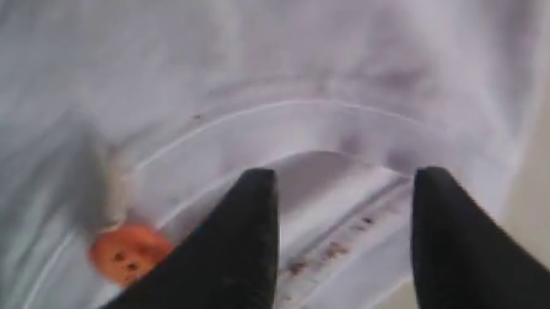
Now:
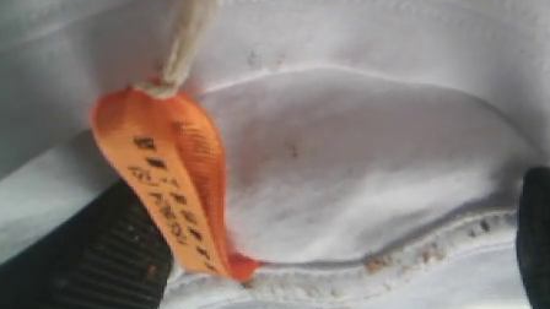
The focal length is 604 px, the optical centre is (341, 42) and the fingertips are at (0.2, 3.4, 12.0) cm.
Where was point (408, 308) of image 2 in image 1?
[351, 295]
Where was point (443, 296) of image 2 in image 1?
[372, 279]
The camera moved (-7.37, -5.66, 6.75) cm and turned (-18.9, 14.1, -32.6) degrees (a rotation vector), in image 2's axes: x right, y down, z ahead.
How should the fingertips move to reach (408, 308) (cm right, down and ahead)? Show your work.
In image 1: (351, 295)
Lens distortion: small
Without the rotation = (351, 295) rotated by (18.9, -14.1, 32.6) degrees = (129, 24)
Parallax in y = 24 - 308 = -284 px
Pixels from centre = 24 - 42 = -18 px
Depth = (focal length * move down - pixels from centre * move ahead) / parallax = (604 * (-5.66) - (-18) * 6.75) / (-284) = (-3418.64 - (-121.5)) / (-284) = -3297.14 / (-284) = 11.6 cm
Right of the camera = (x - centre x) * depth / focal length = (408 - 341) * 11.6 / 604 = 1.3 cm
Down from the camera = (y - centre y) * depth / focal length = (308 - 42) * 11.6 / 604 = 5.1 cm
Offset = (right, down, depth) - fingertips = (1.3, 5.1, 11.6) - (0.2, 3.4, 12.0) = (1.1, 1.7, -0.4) cm
Between the fingers? maybe
